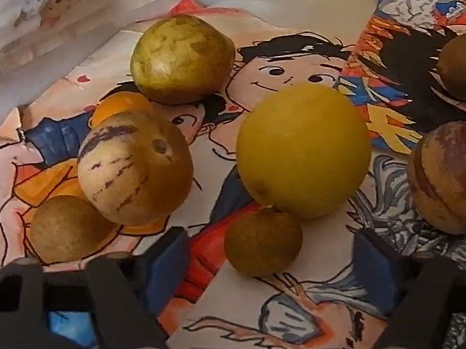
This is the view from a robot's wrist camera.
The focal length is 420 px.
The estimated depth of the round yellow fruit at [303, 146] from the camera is 16.1 cm.
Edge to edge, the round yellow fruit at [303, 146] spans 5.5 cm.
